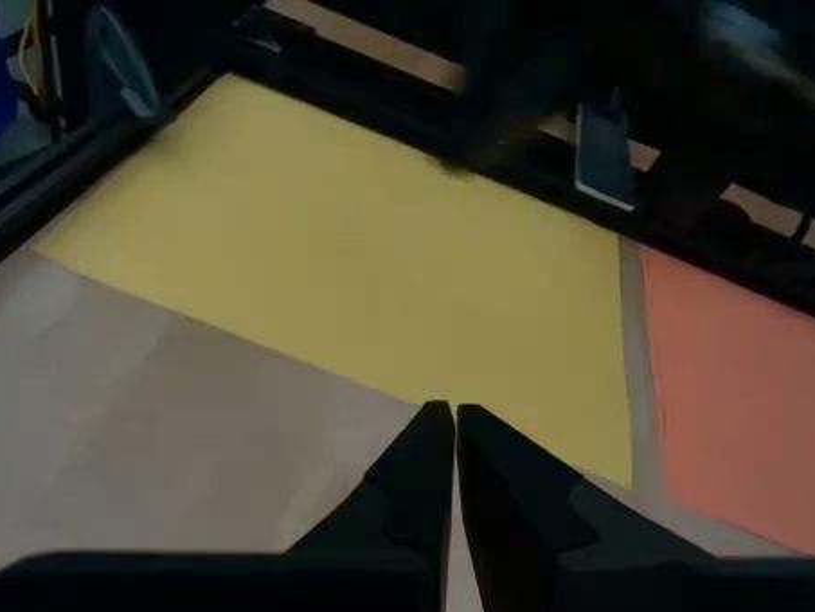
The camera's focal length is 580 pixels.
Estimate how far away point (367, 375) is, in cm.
29.8
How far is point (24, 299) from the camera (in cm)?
26.5
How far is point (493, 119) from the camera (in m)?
0.194
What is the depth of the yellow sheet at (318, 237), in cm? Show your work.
Actual size ≈ 32.5 cm
Edges: (125, 162), (621, 355)
Size in the image = sqrt((621 - 125)^2 + (355 - 162)^2) = 532 px
Distance from the camera = focal length * actual size / size in the image = 580 * 32.5 / 532 = 35.4 cm
